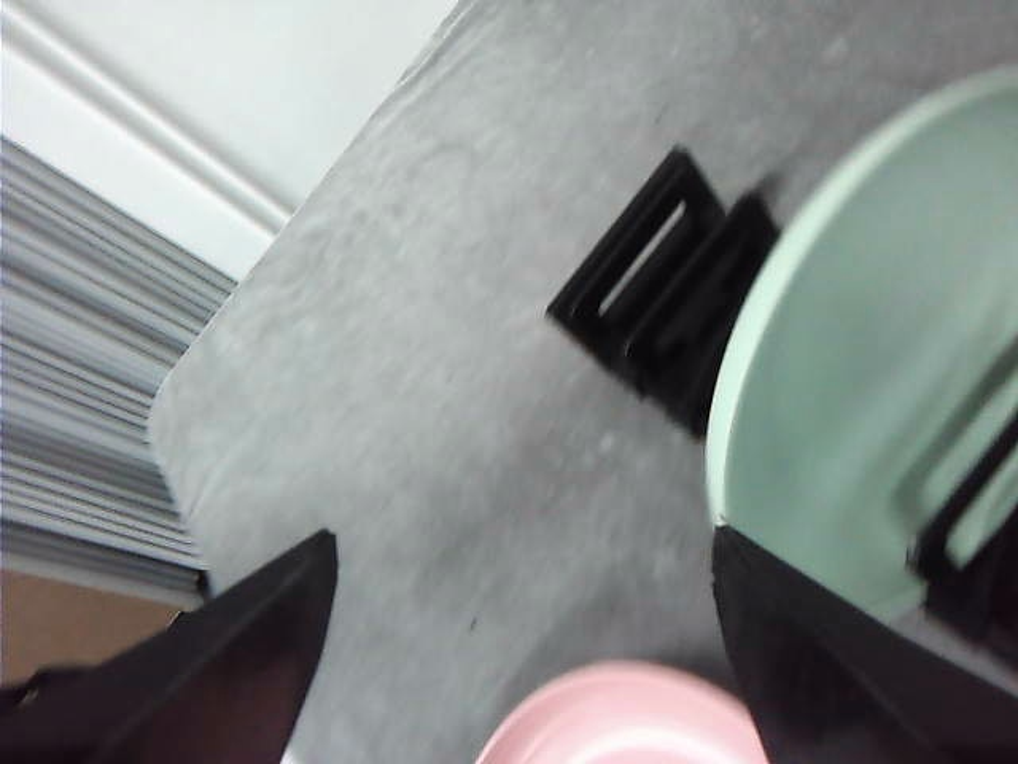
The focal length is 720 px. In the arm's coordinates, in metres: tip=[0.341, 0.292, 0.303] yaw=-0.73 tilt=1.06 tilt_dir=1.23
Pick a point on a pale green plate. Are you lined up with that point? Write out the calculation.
Pale green plate: at (867, 381)
Going straight down, the gripper lands at: (869, 729)
Error right in the picture ≈ 0.047 m
Error up in the picture ≈ 0.104 m
Picture right, in the arm's axes = (cos(yaw), sin(yaw)) = (cos(-0.73), sin(-0.73)) = (0.745, -0.667)
Picture up, in the arm's axes = (-sin(yaw), cos(yaw)) = (0.667, 0.745)
Move = error right × picture right + error up × picture up = 0.047 × (0.745, -0.667) + 0.104 × (0.667, 0.745) = (0.104, 0.046) m
Goal = tip + move = (0.341, 0.292) + (0.104, 0.046) = (0.445, 0.338) m
Distance to move = √(0.104² + 0.046²) = 0.114 m
Lined up (within 0.02 m)? 0.114 ≥ 0.02, so no
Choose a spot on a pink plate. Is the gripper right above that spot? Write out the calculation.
Pink plate: at (621, 712)
Going straight down, the gripper lands at: (869, 729)
Error right in the picture ≈ -0.109 m
Error up in the picture ≈ 0.012 m
Picture right, in the arm's axes = (cos(yaw), sin(yaw)) = (cos(-0.73), sin(-0.73)) = (0.745, -0.667)
Picture up, in the arm's axes = (-sin(yaw), cos(yaw)) = (0.667, 0.745)
Move = error right × picture right + error up × picture up = -0.109 × (0.745, -0.667) + 0.012 × (0.667, 0.745) = (-0.073, 0.082) m
Goal = tip + move = (0.341, 0.292) + (-0.073, 0.082) = (0.268, 0.374) m
Distance to move = √((-0.073)² + 0.082²) = 0.110 m
Lined up (within 0.02 m)? 0.110 ≥ 0.02, so no
